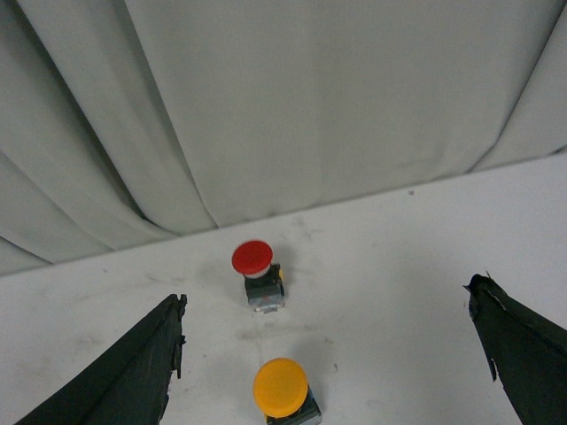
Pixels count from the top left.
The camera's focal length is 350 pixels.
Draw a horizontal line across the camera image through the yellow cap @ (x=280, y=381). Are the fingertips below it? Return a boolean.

False.

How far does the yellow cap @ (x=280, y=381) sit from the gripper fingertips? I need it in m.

About 0.17 m.

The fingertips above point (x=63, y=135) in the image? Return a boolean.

False.

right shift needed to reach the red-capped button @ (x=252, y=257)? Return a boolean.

False

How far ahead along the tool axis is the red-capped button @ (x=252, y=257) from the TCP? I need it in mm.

About 183 mm.

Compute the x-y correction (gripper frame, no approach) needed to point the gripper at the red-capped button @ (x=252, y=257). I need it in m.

Left by 0.04 m / down by 0.12 m.

